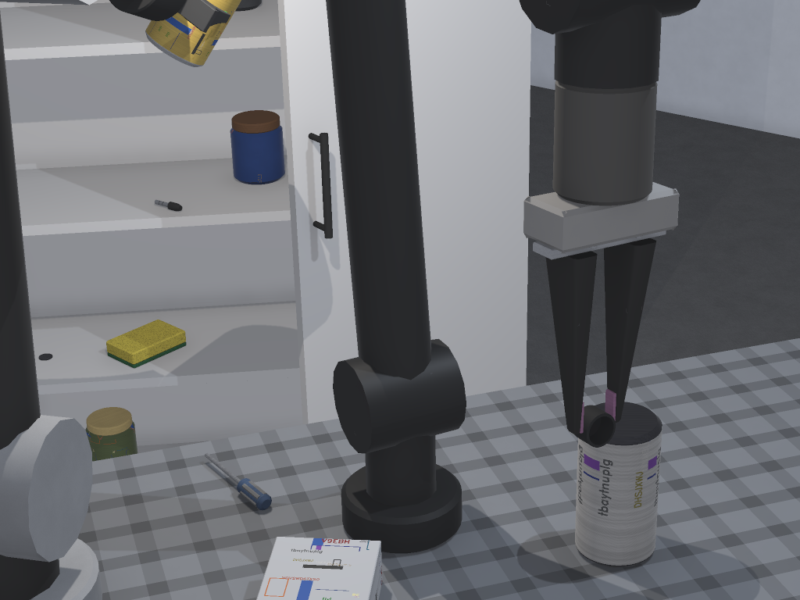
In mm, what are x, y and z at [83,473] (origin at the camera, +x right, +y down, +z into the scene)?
(-243, 133, 1127)

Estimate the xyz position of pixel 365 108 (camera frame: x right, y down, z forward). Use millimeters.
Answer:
(-26, -144, 1100)

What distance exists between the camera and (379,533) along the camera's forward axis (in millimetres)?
1205

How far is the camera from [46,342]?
2.352m

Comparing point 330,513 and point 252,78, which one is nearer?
point 330,513

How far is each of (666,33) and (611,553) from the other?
3204mm

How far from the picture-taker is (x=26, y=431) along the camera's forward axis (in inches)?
41.95

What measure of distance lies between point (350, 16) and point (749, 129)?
320.2 centimetres

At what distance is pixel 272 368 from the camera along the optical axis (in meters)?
2.252

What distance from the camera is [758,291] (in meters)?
3.120

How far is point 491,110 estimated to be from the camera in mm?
2054

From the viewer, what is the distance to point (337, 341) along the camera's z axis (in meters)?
2.016

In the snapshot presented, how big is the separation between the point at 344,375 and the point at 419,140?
2.794ft

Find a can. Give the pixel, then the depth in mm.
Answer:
(619, 491), 1153 mm

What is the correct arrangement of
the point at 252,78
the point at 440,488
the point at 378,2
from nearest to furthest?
the point at 378,2 → the point at 440,488 → the point at 252,78

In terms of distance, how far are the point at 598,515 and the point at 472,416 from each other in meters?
0.273

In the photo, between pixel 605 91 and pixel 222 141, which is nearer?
pixel 605 91

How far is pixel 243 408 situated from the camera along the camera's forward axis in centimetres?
255.1
